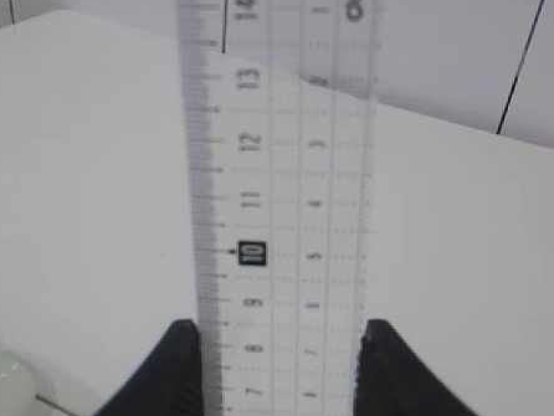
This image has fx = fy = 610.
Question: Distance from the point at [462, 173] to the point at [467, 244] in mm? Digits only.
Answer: 135

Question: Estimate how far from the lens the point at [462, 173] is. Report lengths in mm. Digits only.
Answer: 680

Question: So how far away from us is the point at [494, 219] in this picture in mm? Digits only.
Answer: 610

